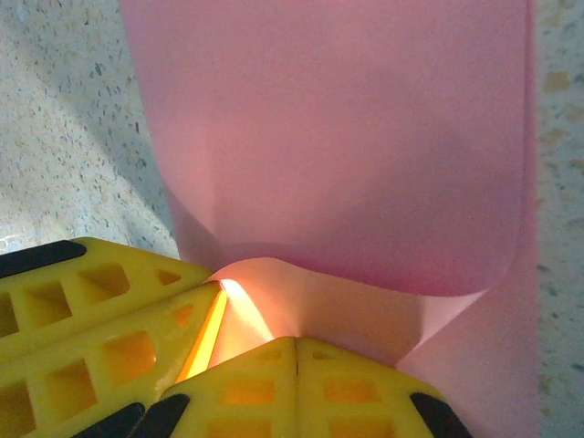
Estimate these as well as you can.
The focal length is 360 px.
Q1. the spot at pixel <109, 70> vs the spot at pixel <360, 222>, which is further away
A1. The spot at pixel <109, 70> is the more distant one.

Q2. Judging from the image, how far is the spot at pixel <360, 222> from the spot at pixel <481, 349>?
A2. 32 mm

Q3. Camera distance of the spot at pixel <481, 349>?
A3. 64 mm, roughly.

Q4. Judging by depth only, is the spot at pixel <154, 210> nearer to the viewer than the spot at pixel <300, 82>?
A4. no

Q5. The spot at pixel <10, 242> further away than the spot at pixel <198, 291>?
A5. yes

